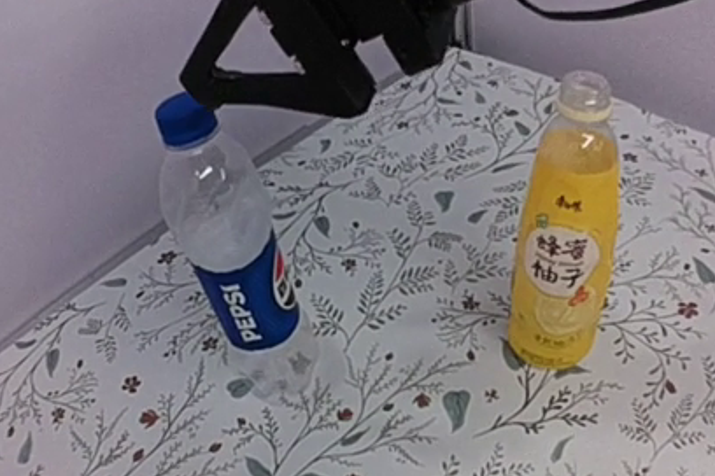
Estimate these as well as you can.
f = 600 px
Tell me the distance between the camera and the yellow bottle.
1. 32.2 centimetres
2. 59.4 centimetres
1. 32.2 centimetres
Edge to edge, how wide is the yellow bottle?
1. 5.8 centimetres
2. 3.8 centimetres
1. 5.8 centimetres
